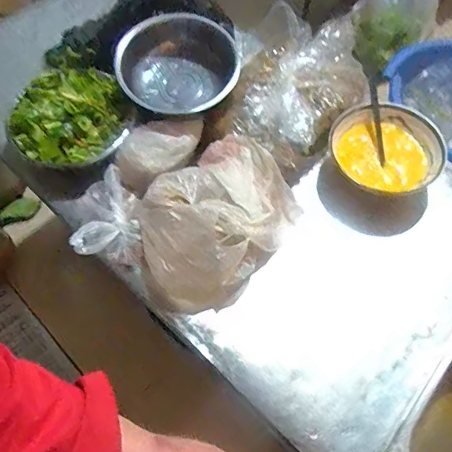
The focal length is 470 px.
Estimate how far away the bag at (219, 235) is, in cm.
80.5
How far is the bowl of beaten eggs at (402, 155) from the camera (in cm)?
87.8
